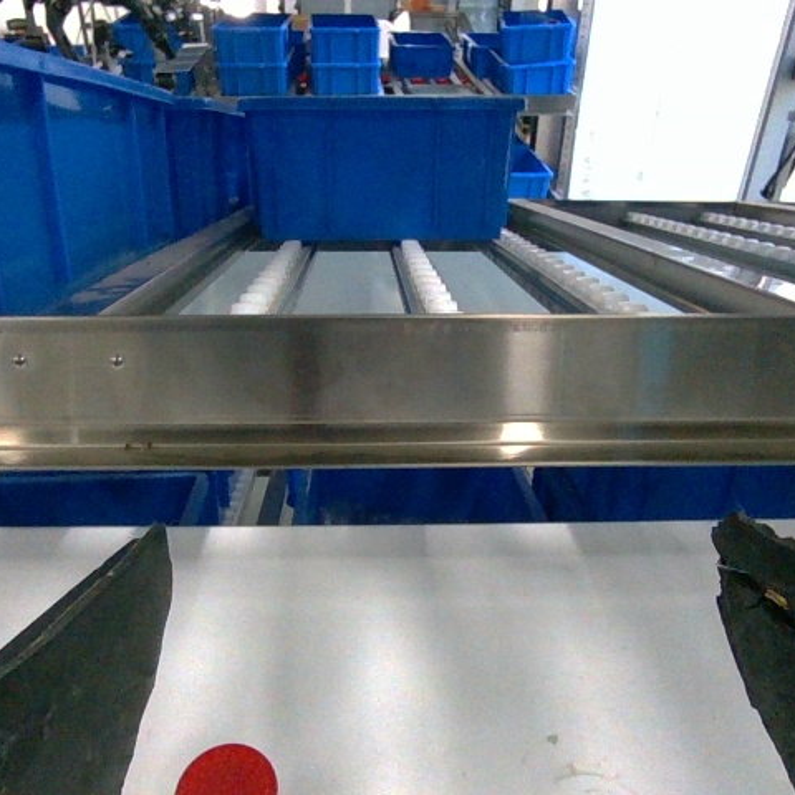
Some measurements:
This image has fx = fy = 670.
Sideways and up-down adjustment to point the claw at the plain bright red round cap near (234,769)?
A) 8cm right, 24cm up
B) 8cm left, 24cm up
C) 8cm left, 24cm down
D) 8cm right, 24cm down
=> C)
By how much should the gripper move forward to bring its tips level with the plain bright red round cap near (234,769)?
A) 54cm
B) 12cm
C) 25cm
=> B)
